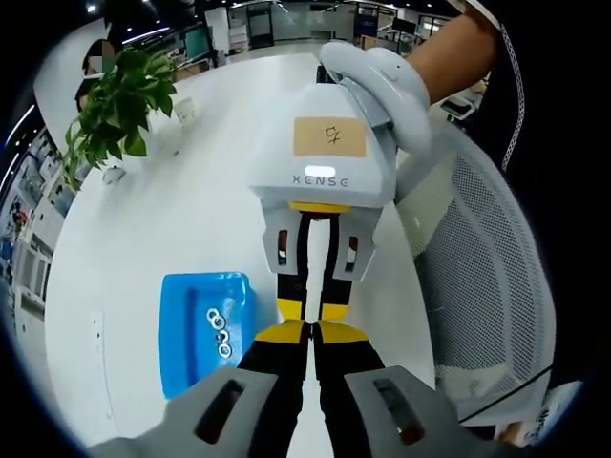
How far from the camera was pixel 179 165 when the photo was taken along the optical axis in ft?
1.309

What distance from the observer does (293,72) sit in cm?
73.6

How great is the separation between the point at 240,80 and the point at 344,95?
0.992 meters

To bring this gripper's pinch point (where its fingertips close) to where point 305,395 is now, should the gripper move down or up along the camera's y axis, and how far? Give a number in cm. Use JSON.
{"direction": "down", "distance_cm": 14.1}

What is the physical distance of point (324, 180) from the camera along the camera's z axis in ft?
0.219

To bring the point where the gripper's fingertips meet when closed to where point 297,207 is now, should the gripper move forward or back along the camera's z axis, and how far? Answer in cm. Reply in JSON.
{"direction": "back", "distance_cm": 3.2}

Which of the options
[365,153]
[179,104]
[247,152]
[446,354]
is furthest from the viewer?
[179,104]

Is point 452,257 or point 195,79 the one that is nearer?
point 452,257

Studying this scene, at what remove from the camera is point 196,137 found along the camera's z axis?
1.503 ft

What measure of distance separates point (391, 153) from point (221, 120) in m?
0.586

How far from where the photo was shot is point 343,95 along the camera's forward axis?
6.6 cm

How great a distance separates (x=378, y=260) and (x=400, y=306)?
0.073m

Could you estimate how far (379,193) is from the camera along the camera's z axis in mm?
68

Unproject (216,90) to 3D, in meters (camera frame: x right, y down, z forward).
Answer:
(-0.425, -0.636, 0.685)

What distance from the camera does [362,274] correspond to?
146mm

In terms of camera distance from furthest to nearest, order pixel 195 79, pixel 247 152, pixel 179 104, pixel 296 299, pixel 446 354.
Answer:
pixel 195 79 > pixel 179 104 > pixel 247 152 > pixel 446 354 > pixel 296 299

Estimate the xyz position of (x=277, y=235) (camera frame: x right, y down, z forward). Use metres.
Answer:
(-0.023, 0.004, 0.145)

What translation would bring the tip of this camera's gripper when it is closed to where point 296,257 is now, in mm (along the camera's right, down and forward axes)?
(-13, -38, 32)

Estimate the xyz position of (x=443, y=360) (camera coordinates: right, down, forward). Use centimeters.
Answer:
(23.2, 22.6, 23.5)

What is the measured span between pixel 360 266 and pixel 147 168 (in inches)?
23.43

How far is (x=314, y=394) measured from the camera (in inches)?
7.20

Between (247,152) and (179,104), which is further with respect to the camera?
(179,104)

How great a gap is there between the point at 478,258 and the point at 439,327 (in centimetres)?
13.7

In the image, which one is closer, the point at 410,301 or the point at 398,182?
the point at 410,301

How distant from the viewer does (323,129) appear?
65mm

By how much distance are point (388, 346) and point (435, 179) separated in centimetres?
26.3

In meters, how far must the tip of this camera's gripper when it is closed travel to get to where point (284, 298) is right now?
0.046
